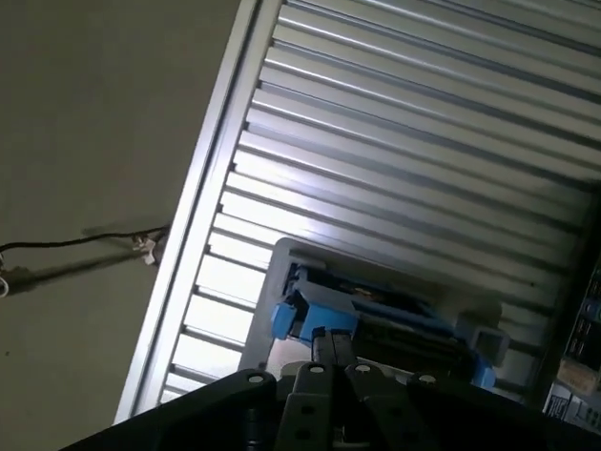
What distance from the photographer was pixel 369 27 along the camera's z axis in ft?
1.130

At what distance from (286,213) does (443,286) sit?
15.8 centimetres

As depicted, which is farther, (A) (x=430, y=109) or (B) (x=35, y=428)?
(B) (x=35, y=428)

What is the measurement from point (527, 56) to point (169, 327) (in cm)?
41.2

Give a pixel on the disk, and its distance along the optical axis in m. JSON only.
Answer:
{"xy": [397, 316], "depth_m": 0.223}

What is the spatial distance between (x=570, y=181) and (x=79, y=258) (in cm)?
122.1

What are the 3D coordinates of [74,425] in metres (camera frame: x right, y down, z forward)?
(-0.704, 0.625, 1.156)

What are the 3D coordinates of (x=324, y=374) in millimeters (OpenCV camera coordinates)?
(8, 49, 124)

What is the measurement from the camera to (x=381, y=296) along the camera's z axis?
0.951 feet

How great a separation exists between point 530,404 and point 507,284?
0.110 meters

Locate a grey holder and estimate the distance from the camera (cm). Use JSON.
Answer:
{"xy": [283, 275], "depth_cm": 33.5}

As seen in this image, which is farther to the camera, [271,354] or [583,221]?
[583,221]

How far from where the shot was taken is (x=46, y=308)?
3.758 ft

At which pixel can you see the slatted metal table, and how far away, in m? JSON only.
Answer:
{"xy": [406, 120], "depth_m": 0.344}

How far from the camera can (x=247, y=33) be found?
34.6cm

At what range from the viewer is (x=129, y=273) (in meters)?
1.128

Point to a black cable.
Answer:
(64, 243)

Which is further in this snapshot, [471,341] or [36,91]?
[36,91]

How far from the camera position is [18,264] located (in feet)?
3.748

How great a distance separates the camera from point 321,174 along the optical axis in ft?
1.136

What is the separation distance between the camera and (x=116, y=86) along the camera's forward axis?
1111 millimetres
